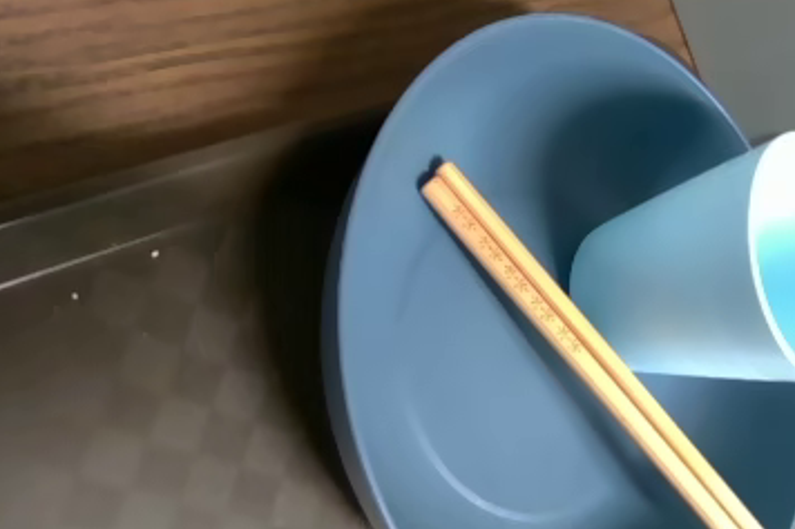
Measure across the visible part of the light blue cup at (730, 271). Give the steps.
Actual span ≈ 6.6 cm
Edges: (688, 182), (782, 379)
Apparent span = √((782 − 688)² + (379 − 182)²) = 218 px
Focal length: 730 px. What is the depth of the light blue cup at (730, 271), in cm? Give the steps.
Distance = focal length × actual span / apparent span = 730 × 6.6 / 218 = 22.1 cm
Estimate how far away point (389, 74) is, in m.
0.240
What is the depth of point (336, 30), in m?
0.230
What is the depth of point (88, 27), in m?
0.187
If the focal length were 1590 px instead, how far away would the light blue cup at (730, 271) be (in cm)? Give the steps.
Distance = focal length × actual span / apparent span = 1590 × 6.6 / 218 = 48.1 cm
